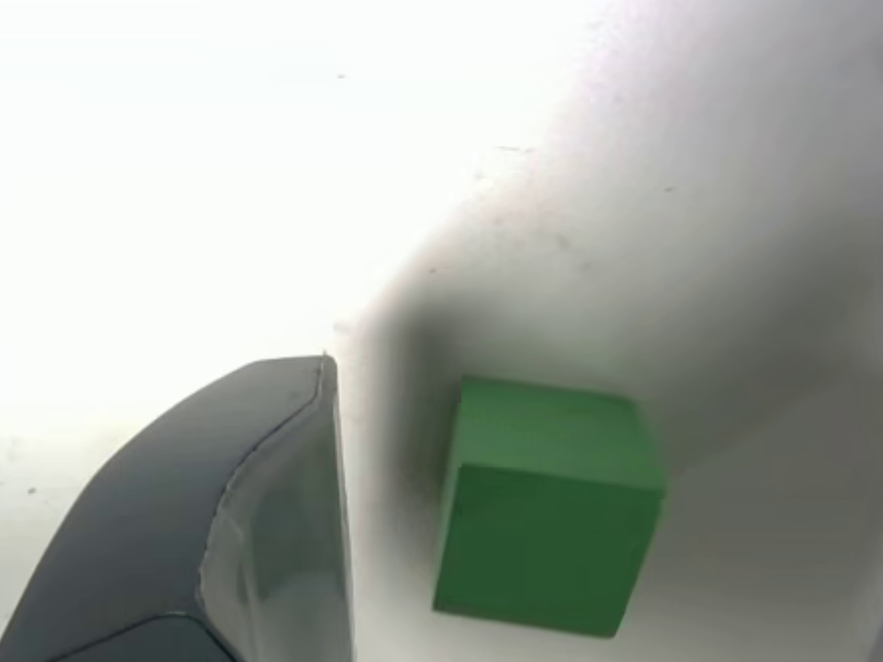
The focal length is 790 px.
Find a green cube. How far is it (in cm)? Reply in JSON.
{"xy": [554, 484], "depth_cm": 15.3}
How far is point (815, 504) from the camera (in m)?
0.188
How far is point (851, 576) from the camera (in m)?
0.197
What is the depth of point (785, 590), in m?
0.202
